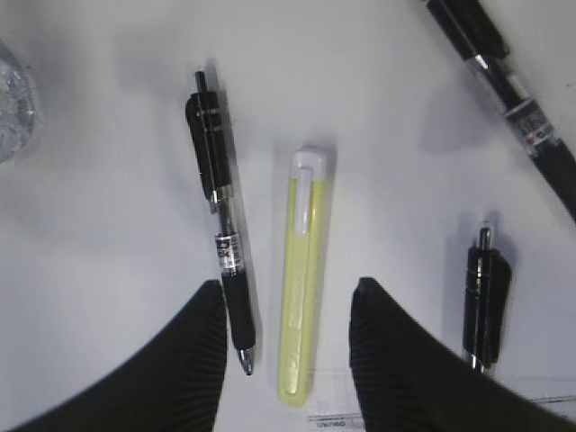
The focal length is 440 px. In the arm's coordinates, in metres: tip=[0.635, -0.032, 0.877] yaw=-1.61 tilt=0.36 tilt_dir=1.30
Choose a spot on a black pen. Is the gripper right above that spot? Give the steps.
Black pen: at (202, 110)
Where the gripper would land: (345, 198)
Offset right in the picture ≈ -0.064 m
Offset up in the picture ≈ 0.036 m
Picture right, in the arm's axes = (cos(yaw), sin(yaw)) = (cos(-1.61), sin(-1.61)) = (-0.039, -0.999)
Picture up, in the arm's axes = (-sin(yaw), cos(yaw)) = (0.999, -0.039)
Move = offset right · picture right + offset up · picture up = -0.064 · (-0.039, -0.999) + 0.036 · (0.999, -0.039) = (0.038, 0.063) m
New position = tip + move = (0.635, -0.032) + (0.038, 0.063) = (0.673, 0.031) m
Length of the move = √(0.038² + 0.063²) = 0.074 m
Lined up (within 0.02 m)? 0.074 ≥ 0.02, so no
